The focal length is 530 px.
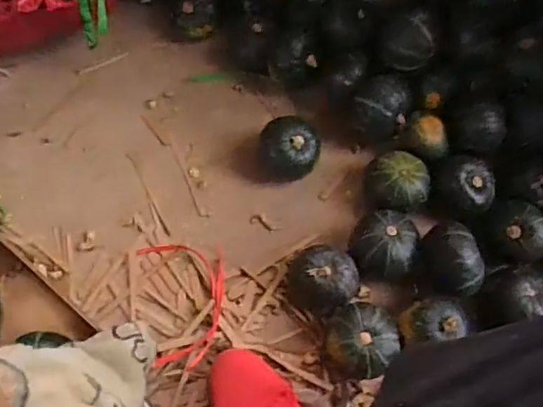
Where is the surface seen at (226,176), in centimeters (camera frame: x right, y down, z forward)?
(-6.0, -3.6, 69.8)

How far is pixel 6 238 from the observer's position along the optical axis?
644 mm

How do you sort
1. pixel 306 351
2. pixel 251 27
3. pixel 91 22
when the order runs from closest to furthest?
pixel 306 351 < pixel 91 22 < pixel 251 27

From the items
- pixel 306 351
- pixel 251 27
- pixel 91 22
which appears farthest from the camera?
pixel 251 27

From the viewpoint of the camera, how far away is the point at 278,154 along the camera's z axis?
0.664 meters

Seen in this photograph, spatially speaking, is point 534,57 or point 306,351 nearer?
point 306,351

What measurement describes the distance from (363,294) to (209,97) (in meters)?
0.358

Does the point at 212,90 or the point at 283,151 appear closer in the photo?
the point at 283,151

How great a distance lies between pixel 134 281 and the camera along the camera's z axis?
63.3 centimetres

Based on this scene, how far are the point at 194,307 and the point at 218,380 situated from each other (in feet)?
0.328

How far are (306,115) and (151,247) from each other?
28.0 centimetres

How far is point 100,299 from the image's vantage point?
0.618 m

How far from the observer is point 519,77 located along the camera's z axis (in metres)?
0.715

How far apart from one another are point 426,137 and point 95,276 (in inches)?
17.56

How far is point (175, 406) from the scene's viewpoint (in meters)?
0.570

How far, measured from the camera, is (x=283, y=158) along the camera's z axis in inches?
26.23

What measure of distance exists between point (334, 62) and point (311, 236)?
9.32 inches

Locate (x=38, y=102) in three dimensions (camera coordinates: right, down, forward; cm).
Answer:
(-33.2, -14.3, 74.9)

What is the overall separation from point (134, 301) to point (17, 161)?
10.41 inches

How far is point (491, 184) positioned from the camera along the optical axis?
2.168 feet

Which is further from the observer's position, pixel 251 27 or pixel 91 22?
pixel 251 27

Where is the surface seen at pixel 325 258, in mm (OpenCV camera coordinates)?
(62, 63, 600)

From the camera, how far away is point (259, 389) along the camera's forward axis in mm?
551
